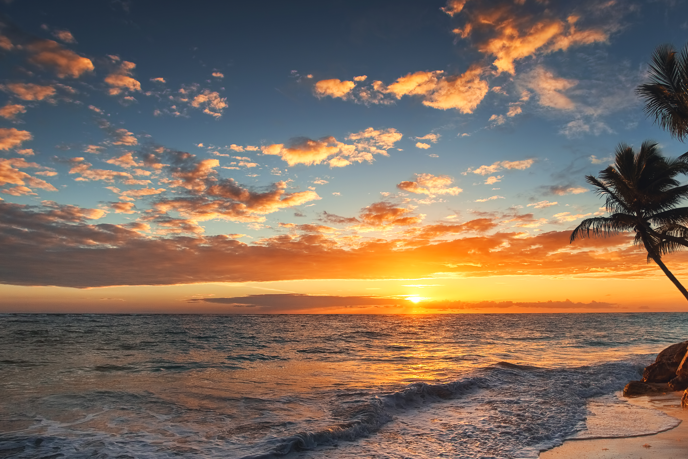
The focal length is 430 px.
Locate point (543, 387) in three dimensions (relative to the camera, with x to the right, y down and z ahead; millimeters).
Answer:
(6746, 5333, 13444)

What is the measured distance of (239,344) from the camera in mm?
30308

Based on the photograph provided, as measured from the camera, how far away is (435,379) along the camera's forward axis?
14.5 meters

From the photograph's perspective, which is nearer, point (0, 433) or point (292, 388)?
point (0, 433)

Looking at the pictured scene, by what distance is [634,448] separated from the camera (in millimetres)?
6430

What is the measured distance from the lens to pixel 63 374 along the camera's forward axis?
15.7 metres

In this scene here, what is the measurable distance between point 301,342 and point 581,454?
27262 mm

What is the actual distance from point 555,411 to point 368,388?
540 centimetres

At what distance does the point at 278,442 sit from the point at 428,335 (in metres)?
35.6

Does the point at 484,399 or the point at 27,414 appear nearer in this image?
the point at 27,414

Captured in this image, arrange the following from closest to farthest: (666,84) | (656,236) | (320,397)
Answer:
(320,397) < (666,84) < (656,236)

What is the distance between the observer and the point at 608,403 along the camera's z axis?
10883 mm

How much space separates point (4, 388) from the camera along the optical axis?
42.1 feet

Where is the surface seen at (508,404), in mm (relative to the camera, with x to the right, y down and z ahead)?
(4487, 4752, 10826)

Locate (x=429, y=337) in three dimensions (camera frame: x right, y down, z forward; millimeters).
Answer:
(8191, 10223, 38716)

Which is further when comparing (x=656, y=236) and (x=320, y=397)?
(x=656, y=236)

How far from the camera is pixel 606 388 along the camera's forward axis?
13.5 m

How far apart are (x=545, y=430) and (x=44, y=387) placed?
13.7 meters

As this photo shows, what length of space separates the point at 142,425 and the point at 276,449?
3612 millimetres

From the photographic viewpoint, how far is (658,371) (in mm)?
13599

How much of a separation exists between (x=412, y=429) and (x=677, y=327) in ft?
251

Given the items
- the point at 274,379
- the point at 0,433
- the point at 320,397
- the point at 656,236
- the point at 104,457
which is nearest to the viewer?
the point at 104,457

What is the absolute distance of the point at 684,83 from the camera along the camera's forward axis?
16985mm
